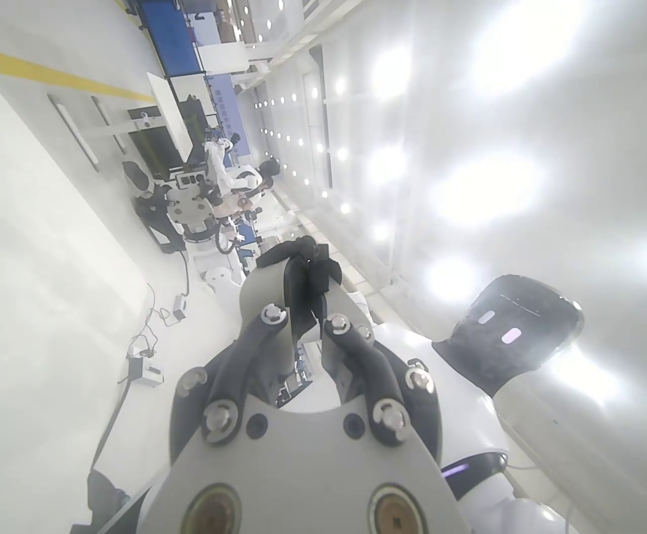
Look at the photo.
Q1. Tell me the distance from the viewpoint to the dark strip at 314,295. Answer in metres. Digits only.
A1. 0.12

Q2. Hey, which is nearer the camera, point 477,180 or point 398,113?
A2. point 477,180

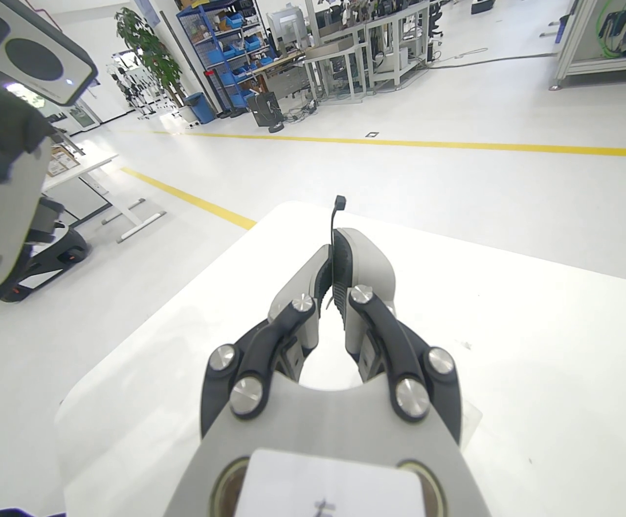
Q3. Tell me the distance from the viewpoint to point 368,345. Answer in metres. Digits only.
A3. 0.08

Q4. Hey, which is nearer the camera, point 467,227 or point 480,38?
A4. point 467,227

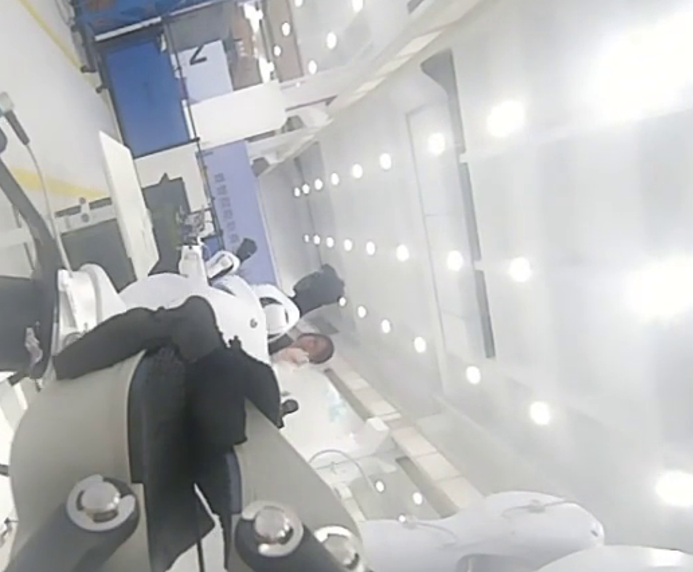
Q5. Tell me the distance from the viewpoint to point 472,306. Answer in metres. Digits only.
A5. 6.94

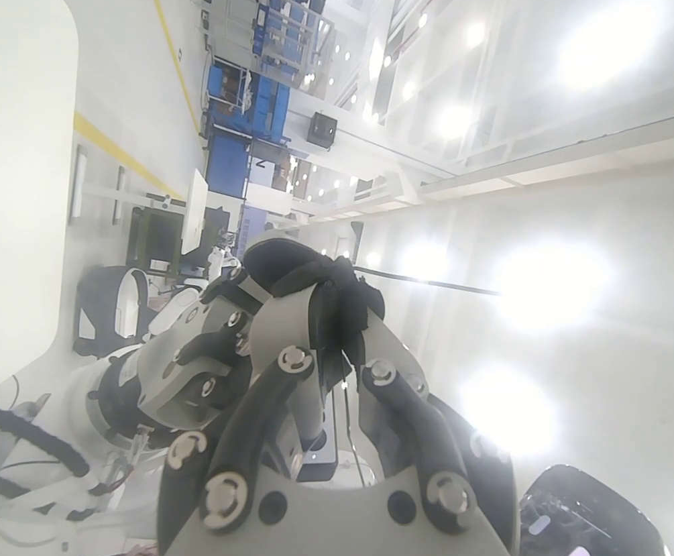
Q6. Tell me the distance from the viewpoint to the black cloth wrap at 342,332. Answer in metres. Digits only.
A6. 0.13

